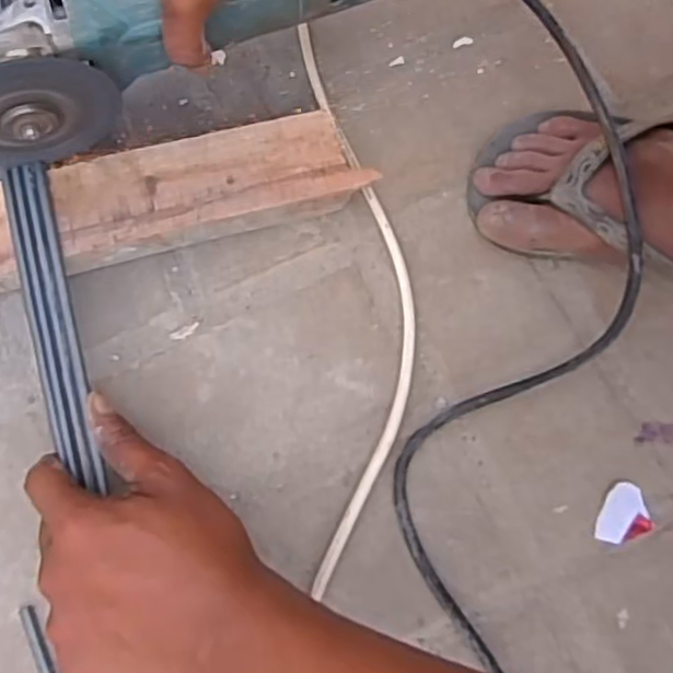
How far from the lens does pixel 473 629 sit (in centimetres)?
45.2

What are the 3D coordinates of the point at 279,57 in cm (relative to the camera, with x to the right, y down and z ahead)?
(-4.2, -20.3, 50.5)

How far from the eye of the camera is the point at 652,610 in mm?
475

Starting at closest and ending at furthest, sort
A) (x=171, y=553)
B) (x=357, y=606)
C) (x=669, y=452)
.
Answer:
1. (x=171, y=553)
2. (x=357, y=606)
3. (x=669, y=452)

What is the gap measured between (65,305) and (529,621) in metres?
0.312

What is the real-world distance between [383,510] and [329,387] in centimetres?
7.4

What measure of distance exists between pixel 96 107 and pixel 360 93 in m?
0.192

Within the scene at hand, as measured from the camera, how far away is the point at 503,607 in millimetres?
466

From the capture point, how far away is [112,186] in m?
0.429

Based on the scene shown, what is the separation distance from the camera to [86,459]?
0.390 metres

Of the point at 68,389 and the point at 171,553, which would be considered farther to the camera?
the point at 68,389

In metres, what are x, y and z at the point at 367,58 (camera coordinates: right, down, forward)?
(0.021, -0.204, 0.515)

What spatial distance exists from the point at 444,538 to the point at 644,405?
151 mm

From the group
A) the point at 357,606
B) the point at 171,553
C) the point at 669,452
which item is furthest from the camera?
the point at 669,452

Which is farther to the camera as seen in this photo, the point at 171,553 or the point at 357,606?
the point at 357,606

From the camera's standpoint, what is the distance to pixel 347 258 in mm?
487

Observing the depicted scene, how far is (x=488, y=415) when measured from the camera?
48.3 centimetres

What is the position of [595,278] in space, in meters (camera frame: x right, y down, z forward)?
(0.167, -0.045, 0.507)

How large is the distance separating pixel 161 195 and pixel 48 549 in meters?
0.198

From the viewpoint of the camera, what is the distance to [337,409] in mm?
466

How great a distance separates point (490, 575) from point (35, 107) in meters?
0.364

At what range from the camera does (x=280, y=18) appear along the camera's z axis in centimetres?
40.7
